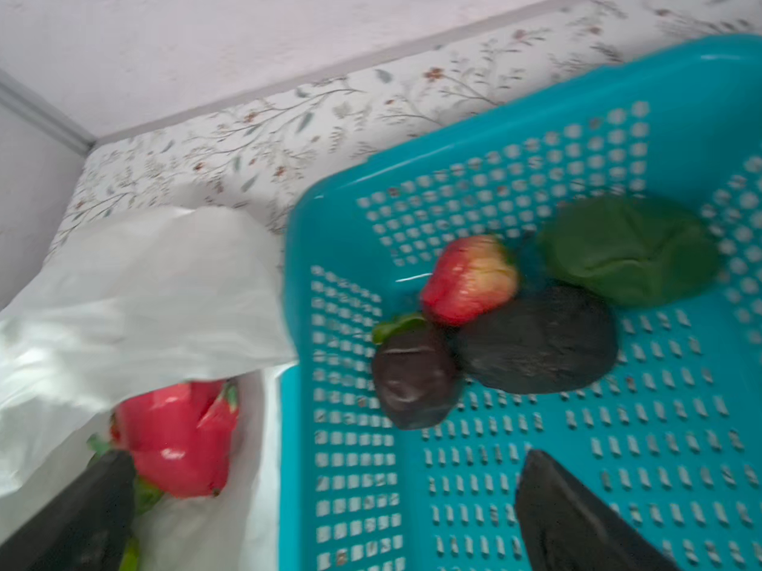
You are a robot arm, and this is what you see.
Is it accurate to tell a viewer of this photo that the green fruit @ x=627, y=250 sits on the left side of the red-pink dragon fruit @ x=180, y=441?
[A] yes [B] no
Answer: [B] no
If the red-pink dragon fruit @ x=180, y=441 and the dark brown avocado were packed into a tray keeping their left-to-right order from the photo, which end would the red-pink dragon fruit @ x=180, y=441 go in, left or right?
[A] left [B] right
Answer: [A] left
With scissors working up from the picture's bottom, which of the green fruit @ x=627, y=250 or the red-pink dragon fruit @ x=180, y=441 do they reach first?
[A] the red-pink dragon fruit [B] the green fruit
Answer: [A] the red-pink dragon fruit
Which way, right or left in the camera view, would the green fruit @ x=627, y=250 need to slide to close the horizontal gap with the red fruit @ x=467, y=277?
[A] left [B] right
Answer: [A] left
Gripper's trailing side when heading for the dark brown avocado, camera view: right or left?
[A] left [B] right
Answer: [A] left
